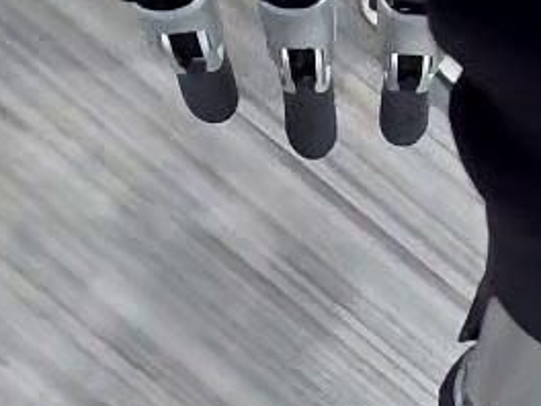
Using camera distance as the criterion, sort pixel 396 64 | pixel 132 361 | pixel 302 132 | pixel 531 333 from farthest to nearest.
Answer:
1. pixel 132 361
2. pixel 302 132
3. pixel 396 64
4. pixel 531 333

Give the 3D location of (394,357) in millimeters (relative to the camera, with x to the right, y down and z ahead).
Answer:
(117, 146, 566)

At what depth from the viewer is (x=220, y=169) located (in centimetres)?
62.2

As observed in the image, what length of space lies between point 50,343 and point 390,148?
36.1 cm

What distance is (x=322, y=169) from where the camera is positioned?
2.036ft

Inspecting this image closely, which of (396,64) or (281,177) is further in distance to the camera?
(281,177)

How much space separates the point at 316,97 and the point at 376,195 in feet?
1.397

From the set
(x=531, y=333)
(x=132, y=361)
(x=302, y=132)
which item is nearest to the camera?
(x=531, y=333)

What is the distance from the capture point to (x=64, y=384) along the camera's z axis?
0.569 m

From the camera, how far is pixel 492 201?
80 millimetres

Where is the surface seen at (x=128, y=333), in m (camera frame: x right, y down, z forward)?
(-0.122, 0.117, 0.579)

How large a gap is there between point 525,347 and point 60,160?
23.00 inches

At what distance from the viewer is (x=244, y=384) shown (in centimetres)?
56.3

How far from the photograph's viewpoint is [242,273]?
591 millimetres

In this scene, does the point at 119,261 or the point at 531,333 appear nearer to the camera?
the point at 531,333

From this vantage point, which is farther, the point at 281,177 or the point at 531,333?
the point at 281,177

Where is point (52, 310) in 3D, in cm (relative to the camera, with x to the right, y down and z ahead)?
(-18.6, 9.6, 58.6)

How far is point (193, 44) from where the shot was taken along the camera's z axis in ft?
0.502

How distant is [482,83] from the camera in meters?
0.070

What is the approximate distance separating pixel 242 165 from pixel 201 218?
0.216ft

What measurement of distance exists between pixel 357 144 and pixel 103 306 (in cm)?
28.3

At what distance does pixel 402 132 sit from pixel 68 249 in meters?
0.475

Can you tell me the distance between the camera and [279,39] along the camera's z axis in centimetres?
17.1
